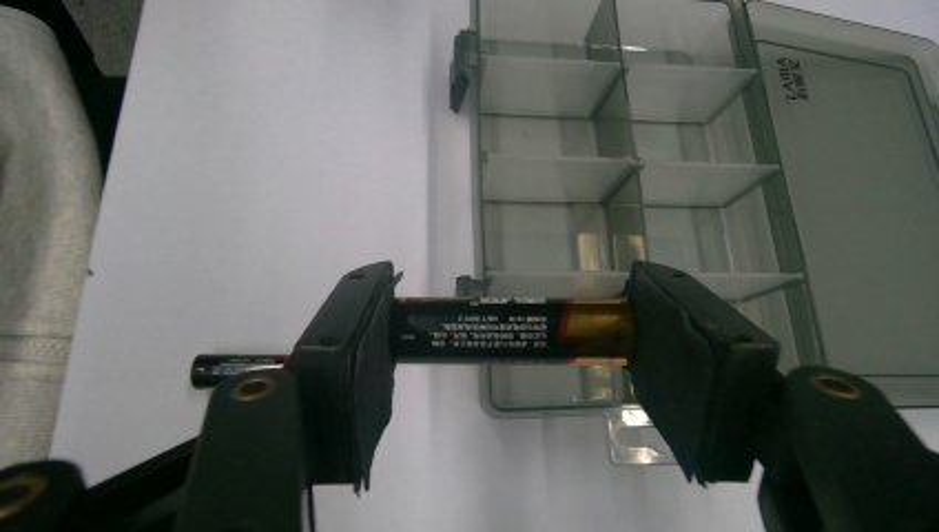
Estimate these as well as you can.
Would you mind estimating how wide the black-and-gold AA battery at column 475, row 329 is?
around 0.011 metres
